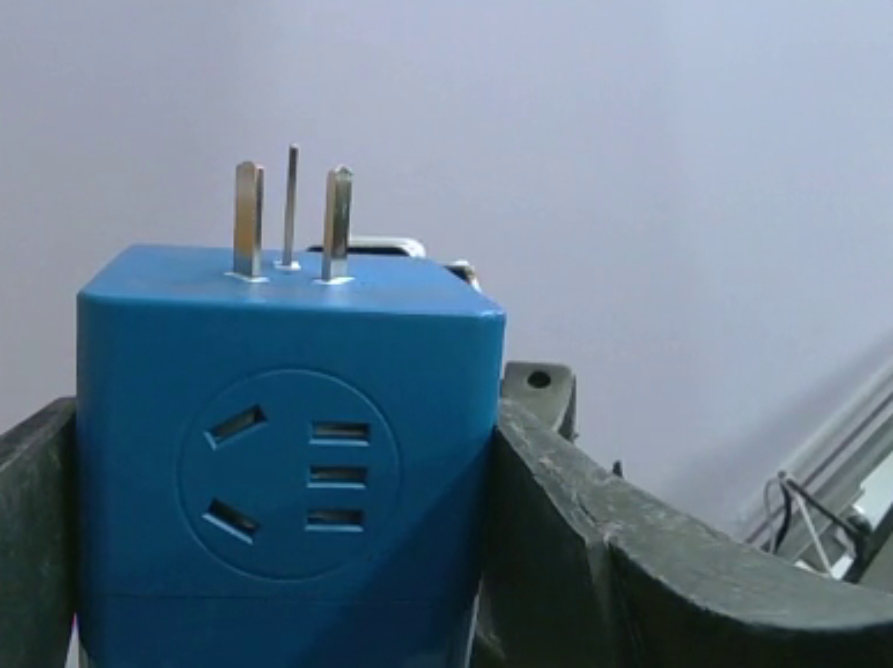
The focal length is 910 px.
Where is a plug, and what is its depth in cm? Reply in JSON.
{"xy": [288, 412], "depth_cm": 12.1}
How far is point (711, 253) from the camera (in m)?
0.774
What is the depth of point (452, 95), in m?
0.729
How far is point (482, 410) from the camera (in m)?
0.124
